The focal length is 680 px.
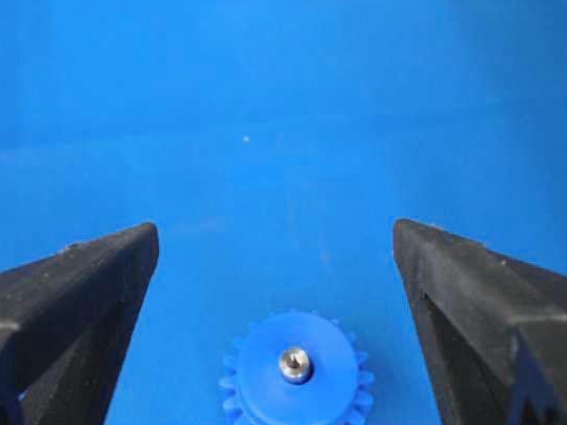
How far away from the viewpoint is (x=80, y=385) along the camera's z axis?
0.122m

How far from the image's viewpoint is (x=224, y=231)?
35.5 cm

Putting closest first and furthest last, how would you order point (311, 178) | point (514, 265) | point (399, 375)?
1. point (514, 265)
2. point (399, 375)
3. point (311, 178)

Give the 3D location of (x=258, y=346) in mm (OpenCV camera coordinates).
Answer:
(-10, 55, 279)

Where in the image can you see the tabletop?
(263,82)

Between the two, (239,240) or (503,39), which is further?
(503,39)

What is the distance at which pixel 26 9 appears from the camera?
1.476 feet

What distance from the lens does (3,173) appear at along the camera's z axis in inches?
14.81

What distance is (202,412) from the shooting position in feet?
0.997

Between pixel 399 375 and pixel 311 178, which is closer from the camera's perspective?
pixel 399 375

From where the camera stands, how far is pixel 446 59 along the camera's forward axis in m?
0.424

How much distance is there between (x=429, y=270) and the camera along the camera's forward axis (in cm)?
12.6

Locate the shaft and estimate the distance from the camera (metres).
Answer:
[295, 364], 0.271 metres

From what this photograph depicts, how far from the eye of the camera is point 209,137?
0.390m

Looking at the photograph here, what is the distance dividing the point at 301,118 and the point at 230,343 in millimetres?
144

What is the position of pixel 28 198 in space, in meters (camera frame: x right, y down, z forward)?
(-0.137, -0.008, 0.367)

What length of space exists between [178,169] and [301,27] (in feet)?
0.440

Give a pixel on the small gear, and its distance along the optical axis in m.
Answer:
(295, 389), 0.267 m

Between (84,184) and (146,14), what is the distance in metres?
0.139

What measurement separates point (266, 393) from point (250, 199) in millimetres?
127
